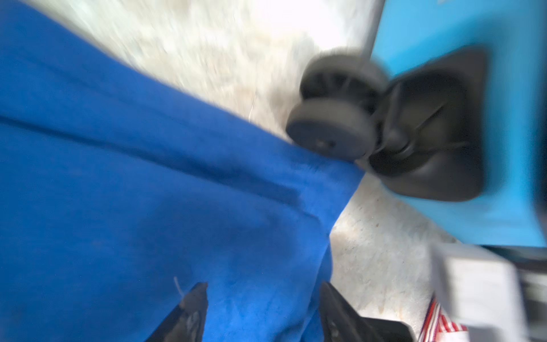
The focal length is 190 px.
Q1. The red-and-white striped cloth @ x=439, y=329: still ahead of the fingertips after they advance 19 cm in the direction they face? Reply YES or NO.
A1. NO.

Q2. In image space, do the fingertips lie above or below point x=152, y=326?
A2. Above.

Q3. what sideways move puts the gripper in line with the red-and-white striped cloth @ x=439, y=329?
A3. 9.7 in right.

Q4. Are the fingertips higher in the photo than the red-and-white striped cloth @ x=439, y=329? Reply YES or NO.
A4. YES.

